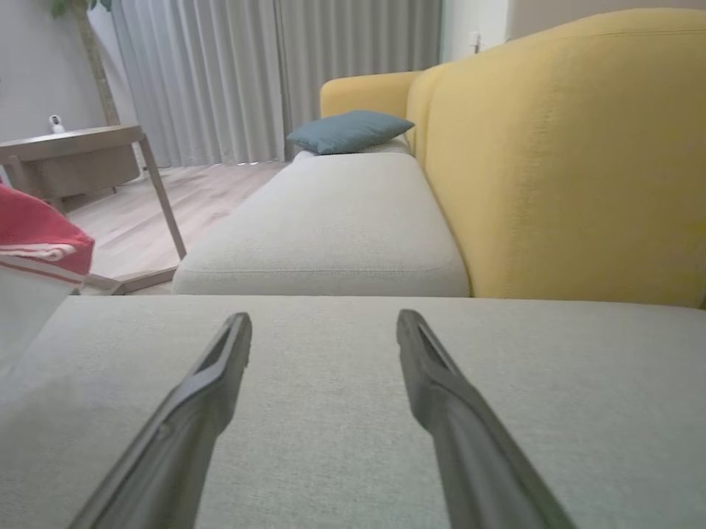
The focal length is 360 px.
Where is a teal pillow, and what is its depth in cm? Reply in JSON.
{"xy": [339, 134], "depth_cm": 161.8}
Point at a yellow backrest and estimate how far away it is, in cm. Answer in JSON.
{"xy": [598, 127], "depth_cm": 42.0}
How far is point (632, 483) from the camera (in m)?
0.223
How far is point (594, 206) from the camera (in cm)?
45.7
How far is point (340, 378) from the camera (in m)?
0.321
